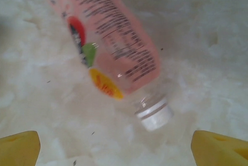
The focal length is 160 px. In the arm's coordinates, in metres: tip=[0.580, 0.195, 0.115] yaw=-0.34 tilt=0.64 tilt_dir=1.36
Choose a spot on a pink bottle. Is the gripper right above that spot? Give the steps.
Pink bottle: at (114, 45)
Going straight down, the gripper lands at: (122, 122)
Gap right in the image ≈ -0.002 m
Gap up in the image ≈ 0.067 m
Image right, in the arm's axes = (cos(yaw), sin(yaw)) = (cos(-0.34), sin(-0.34)) = (0.943, -0.333)
Image up, in the arm's axes = (-sin(yaw), cos(yaw)) = (0.333, 0.943)
Move = gap right · image right + gap up · image up = -0.002 · (0.943, -0.333) + 0.067 · (0.333, 0.943) = (0.020, 0.064) m
Goal = tip + move = (0.580, 0.195) + (0.020, 0.064) = (0.600, 0.259) m
Length of the move = √(0.020² + 0.064²) = 0.067 m
Lined up (within 0.02 m)? 0.067 ≥ 0.02, so no
